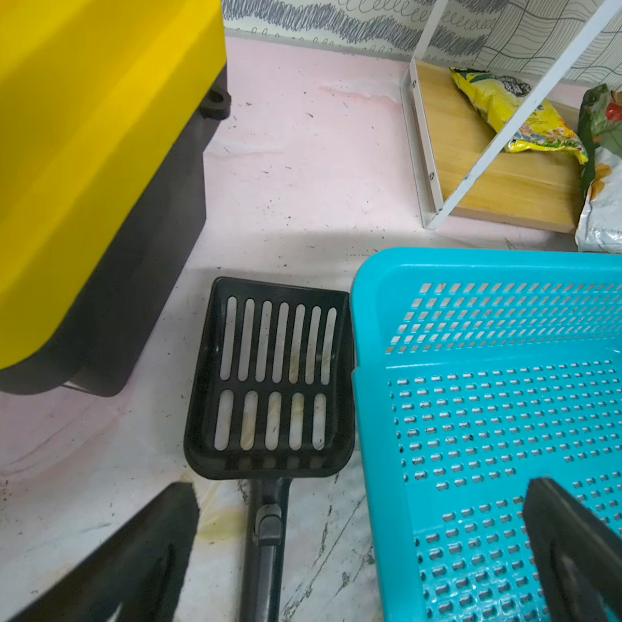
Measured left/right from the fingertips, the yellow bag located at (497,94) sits 142 millimeters right.
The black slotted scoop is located 154 millimeters from the end effector's fingertips.
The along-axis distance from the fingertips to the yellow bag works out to 356 millimeters.
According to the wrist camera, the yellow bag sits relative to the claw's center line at 107 millimeters up.
